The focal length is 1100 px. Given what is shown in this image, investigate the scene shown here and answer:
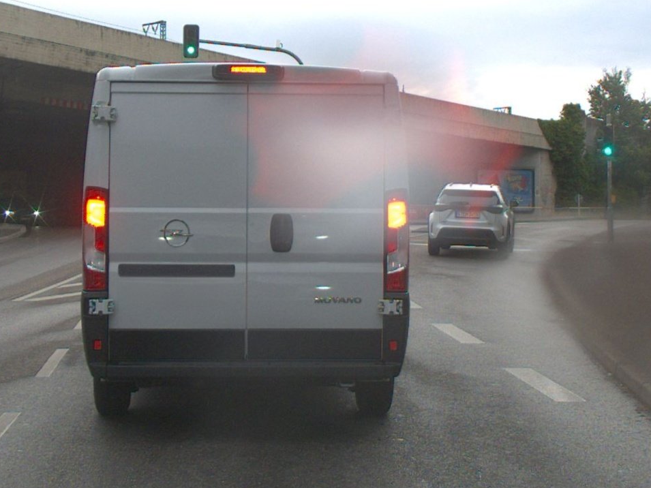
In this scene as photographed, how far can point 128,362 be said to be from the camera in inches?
259

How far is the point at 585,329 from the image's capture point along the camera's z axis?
11.8 meters

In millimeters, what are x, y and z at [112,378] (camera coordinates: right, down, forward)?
(-1261, 758, 6523)

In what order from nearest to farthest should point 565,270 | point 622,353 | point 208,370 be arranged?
point 208,370 → point 622,353 → point 565,270

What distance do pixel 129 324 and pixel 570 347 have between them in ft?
18.2

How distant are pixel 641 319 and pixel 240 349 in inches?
256

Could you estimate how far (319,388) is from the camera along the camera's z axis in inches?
265

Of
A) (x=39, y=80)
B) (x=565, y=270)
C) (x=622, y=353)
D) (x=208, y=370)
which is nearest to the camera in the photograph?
(x=208, y=370)

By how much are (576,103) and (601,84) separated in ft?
19.8

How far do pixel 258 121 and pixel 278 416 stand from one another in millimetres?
1674

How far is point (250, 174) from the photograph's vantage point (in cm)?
664

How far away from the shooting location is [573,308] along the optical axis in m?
13.2

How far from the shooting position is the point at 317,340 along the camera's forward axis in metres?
6.73

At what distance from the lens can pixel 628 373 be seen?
30.1ft

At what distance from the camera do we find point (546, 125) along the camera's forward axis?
7232 centimetres

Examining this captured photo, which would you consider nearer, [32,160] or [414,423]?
[414,423]

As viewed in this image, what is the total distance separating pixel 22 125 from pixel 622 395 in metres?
45.9

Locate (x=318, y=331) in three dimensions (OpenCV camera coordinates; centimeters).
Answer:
(-5, 50, 669)

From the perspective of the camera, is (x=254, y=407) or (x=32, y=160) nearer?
(x=254, y=407)

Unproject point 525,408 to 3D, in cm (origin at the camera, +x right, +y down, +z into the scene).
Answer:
(139, 109, 780)

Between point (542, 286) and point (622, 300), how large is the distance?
135 inches

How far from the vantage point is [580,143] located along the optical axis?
243ft
